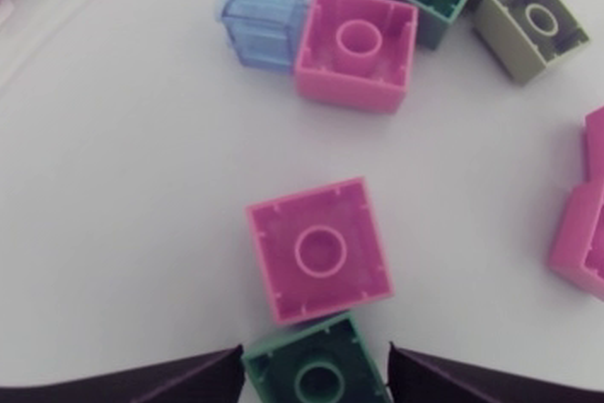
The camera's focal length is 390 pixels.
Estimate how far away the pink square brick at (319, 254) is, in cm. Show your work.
Physical span ≈ 3.1 cm
Edges: (303, 193), (335, 312)
Span in pixels = sqrt((335 - 303)^2 + (312 - 193)^2) = 123 px
Depth = focal length * physical span / span in pixels = 390 * 3.1 / 123 = 9.8 cm
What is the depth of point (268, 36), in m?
0.098
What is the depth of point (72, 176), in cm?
11.9
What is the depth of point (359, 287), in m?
0.101
